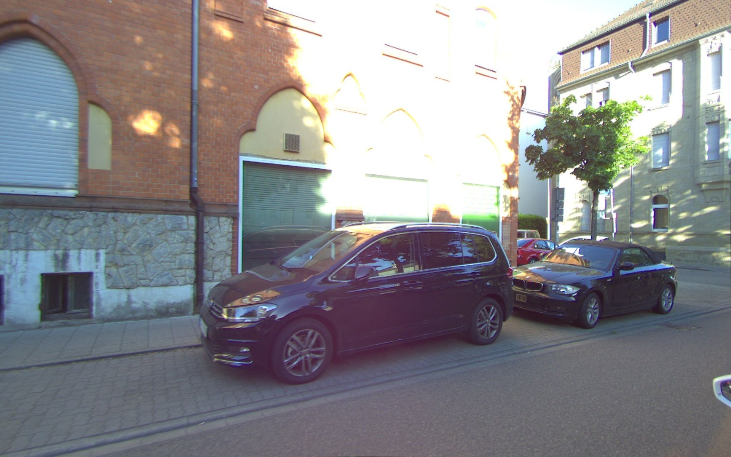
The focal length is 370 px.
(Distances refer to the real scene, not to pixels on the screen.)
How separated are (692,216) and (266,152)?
24.1 meters

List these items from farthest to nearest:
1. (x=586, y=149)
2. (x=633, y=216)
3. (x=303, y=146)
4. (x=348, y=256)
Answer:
(x=633, y=216), (x=586, y=149), (x=303, y=146), (x=348, y=256)

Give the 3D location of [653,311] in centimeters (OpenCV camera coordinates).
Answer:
(578, 156, 761)

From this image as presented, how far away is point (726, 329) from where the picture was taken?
6138 millimetres

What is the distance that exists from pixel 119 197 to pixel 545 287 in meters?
7.18

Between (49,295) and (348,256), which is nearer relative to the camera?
(348,256)

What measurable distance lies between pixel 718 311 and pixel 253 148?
1003 centimetres

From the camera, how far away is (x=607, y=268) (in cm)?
687

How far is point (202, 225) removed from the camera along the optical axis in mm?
6714

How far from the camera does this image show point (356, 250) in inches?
172

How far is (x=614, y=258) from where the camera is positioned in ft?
22.9

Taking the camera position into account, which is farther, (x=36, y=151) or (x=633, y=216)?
(x=633, y=216)

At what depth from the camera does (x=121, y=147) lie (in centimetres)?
592

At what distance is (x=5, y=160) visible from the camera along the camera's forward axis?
5.41 metres

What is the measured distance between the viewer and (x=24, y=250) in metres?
5.31

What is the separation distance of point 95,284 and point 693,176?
26.8 metres

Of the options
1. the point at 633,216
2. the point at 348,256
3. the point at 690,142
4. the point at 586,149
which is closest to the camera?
the point at 348,256

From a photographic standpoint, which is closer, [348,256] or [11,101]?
[348,256]

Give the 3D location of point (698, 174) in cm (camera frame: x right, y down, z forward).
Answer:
(1788, -294, 2032)

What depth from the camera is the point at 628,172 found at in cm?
2356

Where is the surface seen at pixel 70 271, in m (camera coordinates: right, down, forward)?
(-4.47, 0.58, 5.62)

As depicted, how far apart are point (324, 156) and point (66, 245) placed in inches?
184

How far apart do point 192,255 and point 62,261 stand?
1.79 m
